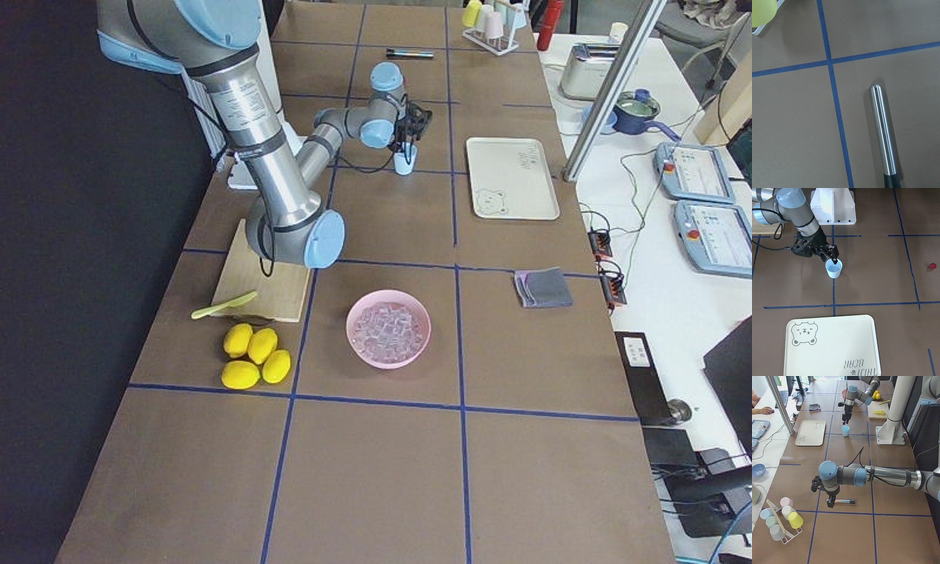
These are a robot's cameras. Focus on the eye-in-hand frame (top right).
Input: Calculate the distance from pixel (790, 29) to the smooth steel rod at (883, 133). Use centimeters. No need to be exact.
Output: About 27 centimeters apart.
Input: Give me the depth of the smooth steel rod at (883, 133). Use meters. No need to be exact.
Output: I'd say 0.35 meters.
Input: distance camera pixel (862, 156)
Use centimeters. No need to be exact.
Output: Roughly 36 centimeters from the viewpoint.
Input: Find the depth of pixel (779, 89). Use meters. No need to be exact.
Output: The camera is 0.36 meters from pixel (779, 89).
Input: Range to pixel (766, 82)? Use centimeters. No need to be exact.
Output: The depth is 35 centimeters.
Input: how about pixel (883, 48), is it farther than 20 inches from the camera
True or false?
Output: false
